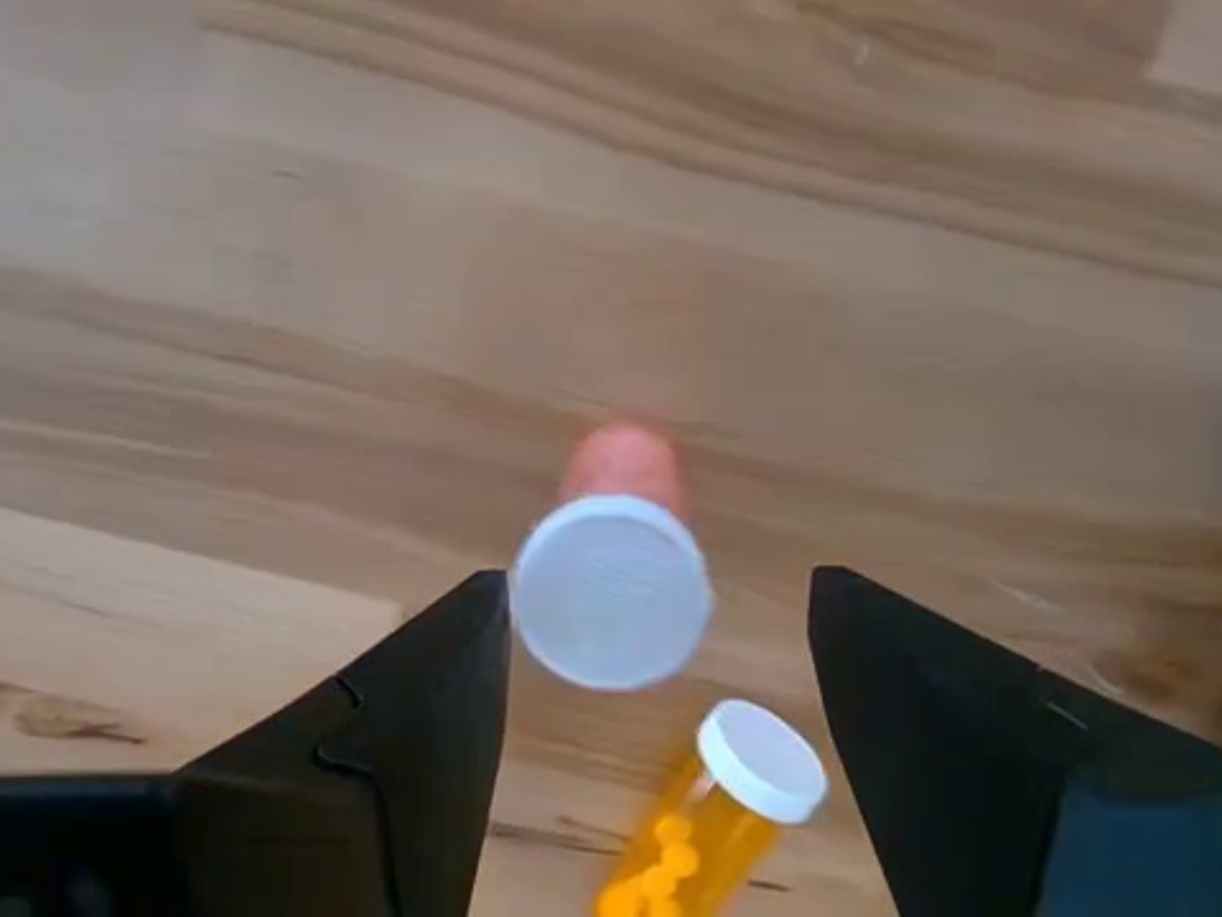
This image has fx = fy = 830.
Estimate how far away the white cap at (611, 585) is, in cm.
11.1
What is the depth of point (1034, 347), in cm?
16.1
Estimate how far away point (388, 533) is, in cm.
17.8
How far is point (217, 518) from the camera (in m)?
0.180
